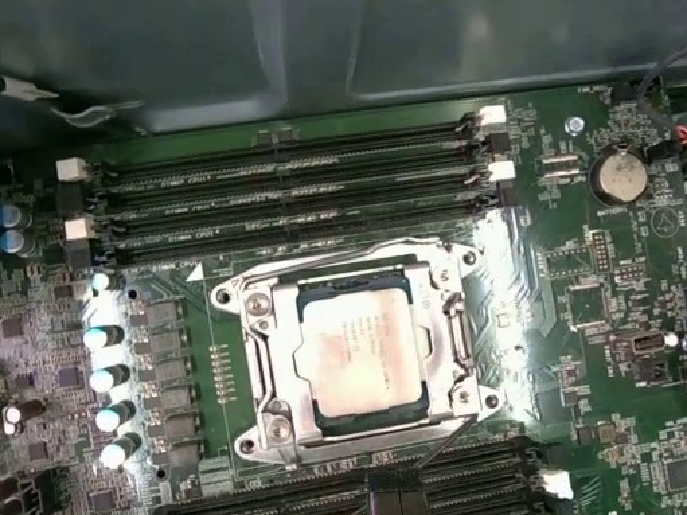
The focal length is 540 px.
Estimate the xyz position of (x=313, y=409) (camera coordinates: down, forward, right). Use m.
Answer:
(0.055, 0.191, -0.011)

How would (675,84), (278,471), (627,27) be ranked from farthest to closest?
1. (675,84)
2. (278,471)
3. (627,27)

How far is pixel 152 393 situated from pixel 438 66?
153mm

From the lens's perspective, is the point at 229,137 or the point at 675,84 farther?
the point at 675,84

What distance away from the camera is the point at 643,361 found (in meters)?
0.205

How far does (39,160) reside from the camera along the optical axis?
198mm

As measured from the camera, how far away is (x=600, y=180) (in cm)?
20.7

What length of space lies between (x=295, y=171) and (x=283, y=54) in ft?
0.158

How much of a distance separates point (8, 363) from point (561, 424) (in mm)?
207

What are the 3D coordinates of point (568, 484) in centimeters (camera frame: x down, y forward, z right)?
(8.1, 18.3, 8.0)

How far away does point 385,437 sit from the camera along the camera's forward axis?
0.197 metres

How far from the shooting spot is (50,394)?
0.191 m

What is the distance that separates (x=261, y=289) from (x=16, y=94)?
0.308 feet

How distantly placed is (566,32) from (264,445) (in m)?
0.173

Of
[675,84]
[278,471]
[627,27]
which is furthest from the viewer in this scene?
[675,84]

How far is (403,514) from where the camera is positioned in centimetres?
12.3

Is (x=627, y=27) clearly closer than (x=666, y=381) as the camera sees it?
Yes

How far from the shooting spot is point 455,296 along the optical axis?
199 mm

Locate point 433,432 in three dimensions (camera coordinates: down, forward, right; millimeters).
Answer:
(66, 198, 34)

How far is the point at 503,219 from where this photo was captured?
0.682ft

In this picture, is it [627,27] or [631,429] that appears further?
[631,429]

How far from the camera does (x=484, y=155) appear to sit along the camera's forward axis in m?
0.197

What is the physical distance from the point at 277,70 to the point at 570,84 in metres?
0.121
